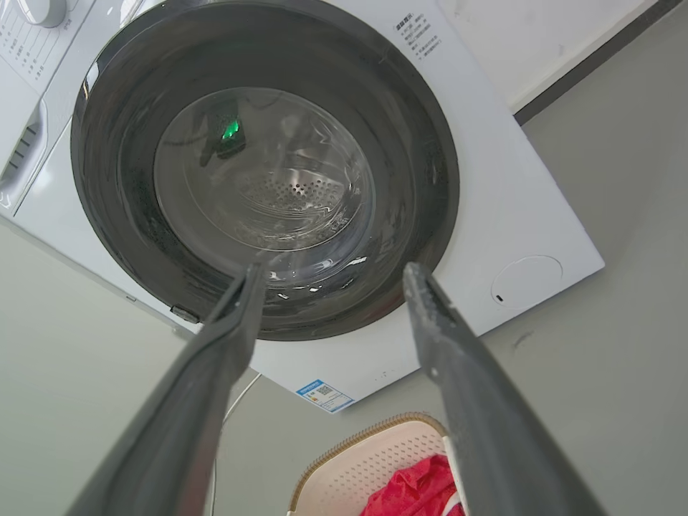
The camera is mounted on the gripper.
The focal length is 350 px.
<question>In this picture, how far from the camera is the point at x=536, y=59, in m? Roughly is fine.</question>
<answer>about 0.92 meters</answer>
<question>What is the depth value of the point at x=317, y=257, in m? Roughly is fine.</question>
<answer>about 0.57 meters</answer>
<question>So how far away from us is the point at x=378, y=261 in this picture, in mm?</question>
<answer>about 520 millimeters</answer>
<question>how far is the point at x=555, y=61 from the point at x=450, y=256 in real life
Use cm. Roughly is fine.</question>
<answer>about 74 centimeters</answer>
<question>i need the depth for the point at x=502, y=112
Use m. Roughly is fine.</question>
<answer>about 0.43 meters</answer>
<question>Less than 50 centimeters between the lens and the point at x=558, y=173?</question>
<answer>no</answer>
